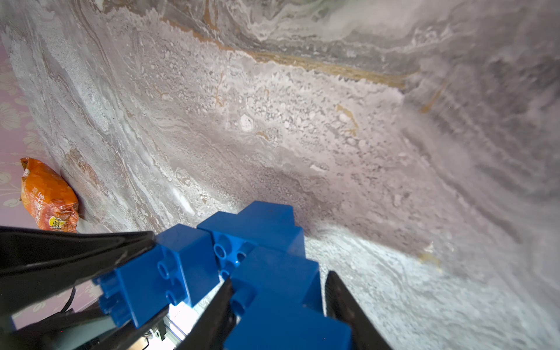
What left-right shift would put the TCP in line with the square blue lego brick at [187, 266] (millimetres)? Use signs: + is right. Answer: -47
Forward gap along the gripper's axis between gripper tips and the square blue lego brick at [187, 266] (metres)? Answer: 0.005
